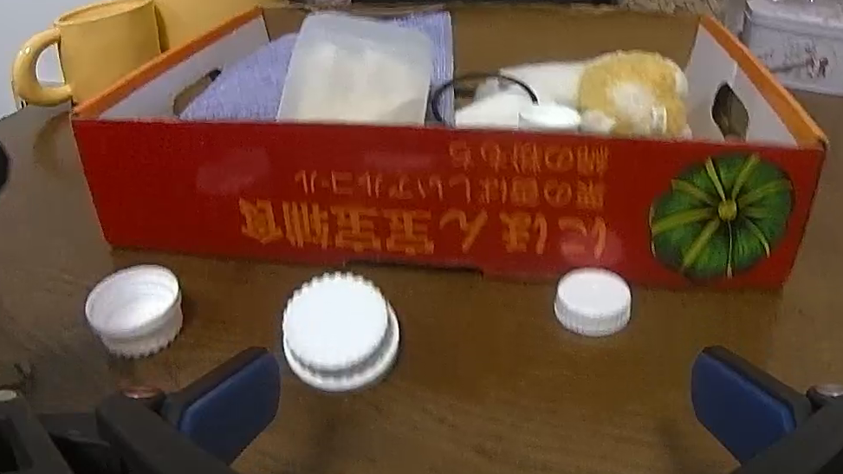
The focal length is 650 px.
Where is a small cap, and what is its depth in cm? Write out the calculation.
Location: (593, 301)
Opposite edges: (555, 302), (631, 302)
Apparent size = 631 − 555 = 76 px
Actual size ≈ 2.9 cm
Distance from the camera = focal length × actual size ÷ apparent size = 650 × 2.9 ÷ 76 = 24.8 cm
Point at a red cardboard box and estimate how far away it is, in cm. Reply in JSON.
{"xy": [708, 211], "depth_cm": 24.0}
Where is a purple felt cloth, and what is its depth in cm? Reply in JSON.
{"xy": [246, 93], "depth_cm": 30.9}
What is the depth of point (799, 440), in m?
0.07
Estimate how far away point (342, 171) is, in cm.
24.6
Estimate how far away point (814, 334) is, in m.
0.23
